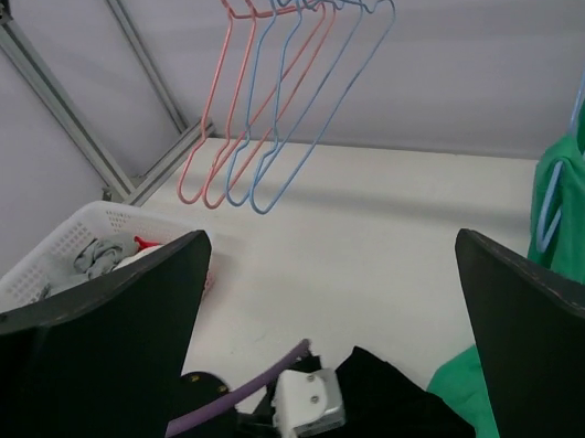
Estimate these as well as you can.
- range to the black garment @ (391, 415) from gripper tips: 44.3cm
